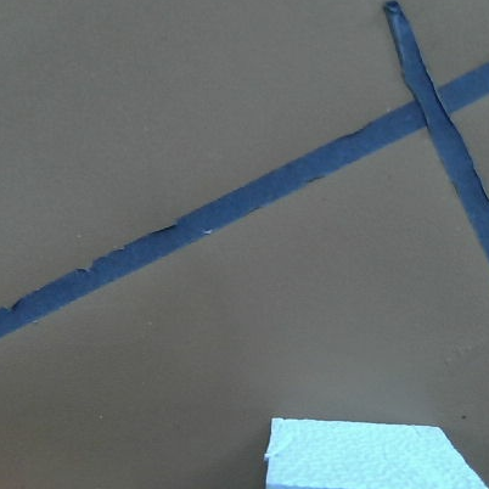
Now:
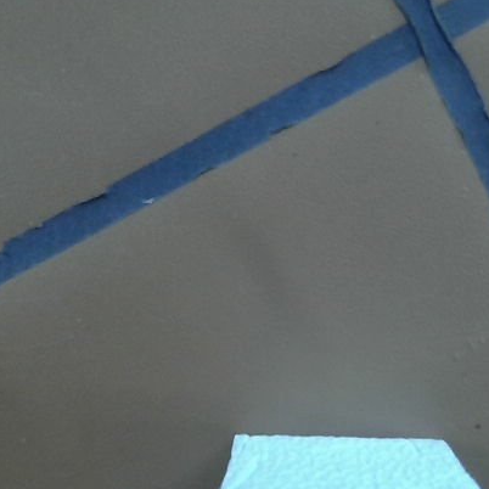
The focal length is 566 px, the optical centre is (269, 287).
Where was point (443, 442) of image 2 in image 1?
[438, 428]
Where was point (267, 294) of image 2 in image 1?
[299, 308]
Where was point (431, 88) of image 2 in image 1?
[432, 150]
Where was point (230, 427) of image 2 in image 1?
[267, 412]
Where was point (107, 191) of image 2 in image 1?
[176, 223]
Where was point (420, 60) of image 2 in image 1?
[424, 128]
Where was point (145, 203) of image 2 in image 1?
[205, 233]
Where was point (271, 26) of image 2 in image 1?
[309, 99]
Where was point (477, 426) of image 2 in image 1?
[463, 417]
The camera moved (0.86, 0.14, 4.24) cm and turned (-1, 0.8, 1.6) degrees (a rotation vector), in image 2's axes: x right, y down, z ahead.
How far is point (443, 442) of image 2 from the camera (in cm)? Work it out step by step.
Match in image 1: (438, 428)
Lens distortion: small
Without the rotation = (438, 428) rotated by (1, -0.8, -1.6) degrees = (432, 412)
Disparity in y = 412 - 442 = -30 px
Pixels from centre = 412 - 287 = 125 px
Depth = (focal length · move down - pixels from centre · move ahead) / disparity = (566 · 0.14 - 125 · 4.24) / (-30) = (79.24 - 530) / (-30) = -450.76 / (-30) = 15.0 cm
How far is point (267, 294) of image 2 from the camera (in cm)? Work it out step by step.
Match in image 1: (299, 308)
Lens distortion: small
Without the rotation = (299, 308) rotated by (1, -0.8, -1.6) degrees = (292, 297)
Disparity in x = 292 - 267 = 25 px
Pixels from centre = 292 - 269 = 23 px
Depth = (focal length · move right - pixels from centre · move ahead) / disparity = (566 · 0.86 - 23 · 4.24) / 25 = (486.76 - 97.52) / 25 = 389.24 / 25 = 15.6 cm
